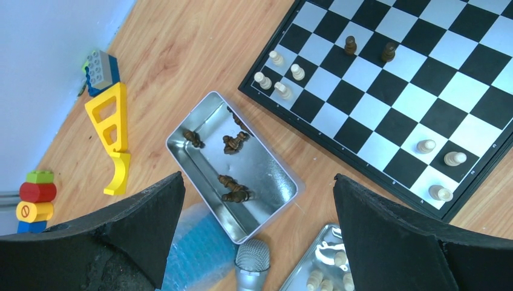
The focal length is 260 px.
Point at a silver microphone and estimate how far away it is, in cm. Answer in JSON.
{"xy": [251, 260], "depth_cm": 33.8}
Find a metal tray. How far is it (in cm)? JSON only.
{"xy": [253, 166], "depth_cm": 39.3}
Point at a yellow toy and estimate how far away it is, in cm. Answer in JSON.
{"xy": [32, 212], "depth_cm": 50.9}
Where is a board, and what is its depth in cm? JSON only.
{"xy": [369, 105], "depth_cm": 32.6}
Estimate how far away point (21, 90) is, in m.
0.477
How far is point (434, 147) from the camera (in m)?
0.277
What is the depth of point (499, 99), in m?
0.281
